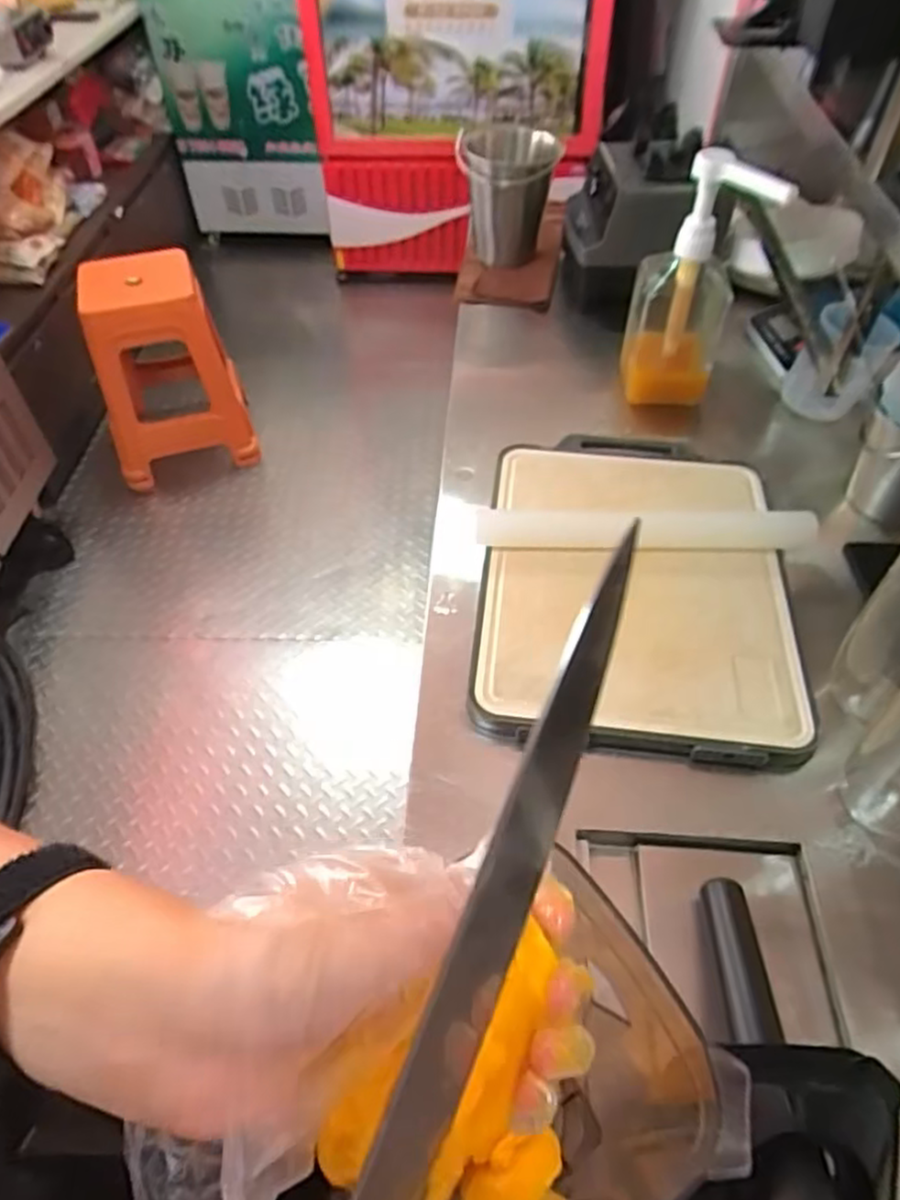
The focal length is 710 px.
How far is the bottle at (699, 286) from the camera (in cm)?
83.6
